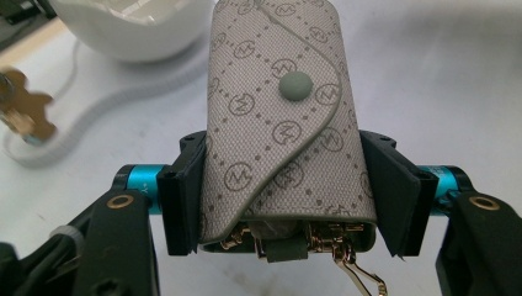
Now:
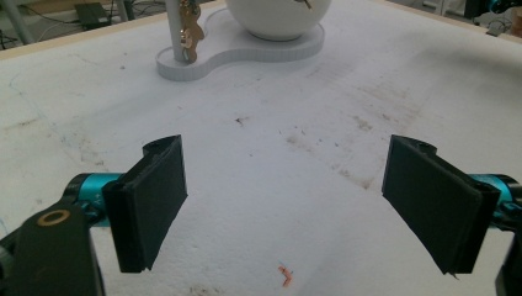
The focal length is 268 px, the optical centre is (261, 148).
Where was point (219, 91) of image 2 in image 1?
[93, 171]
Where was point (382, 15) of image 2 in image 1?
out of view
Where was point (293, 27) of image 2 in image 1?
[169, 47]
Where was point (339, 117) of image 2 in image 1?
hidden
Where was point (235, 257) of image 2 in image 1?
out of view
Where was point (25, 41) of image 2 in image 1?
out of view
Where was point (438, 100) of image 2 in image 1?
[371, 101]
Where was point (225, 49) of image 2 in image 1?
[95, 100]
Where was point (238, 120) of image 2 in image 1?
hidden
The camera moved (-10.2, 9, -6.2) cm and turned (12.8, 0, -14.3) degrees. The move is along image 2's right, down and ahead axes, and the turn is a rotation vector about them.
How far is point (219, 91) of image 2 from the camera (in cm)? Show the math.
In image 1: (93, 171)
Lens distortion: small
Without the rotation = (93, 171) rotated by (-12.8, 0, 14.3) degrees = (80, 188)
Shift in x = 80 - 219 = -139 px
Pixels from centre = 80 - 261 = -181 px
Depth = (focal length × move right - pixels from centre × move ahead) / shift = (268 × (-10.2) - (-181) × (-6.2)) / (-139) = (-2733.6 - 1122.2) / (-139) = -3855.8 / (-139) = 27.7 cm
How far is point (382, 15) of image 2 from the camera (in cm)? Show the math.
In image 1: out of view, so can't triangulate
Depth ≈ 49.8 cm
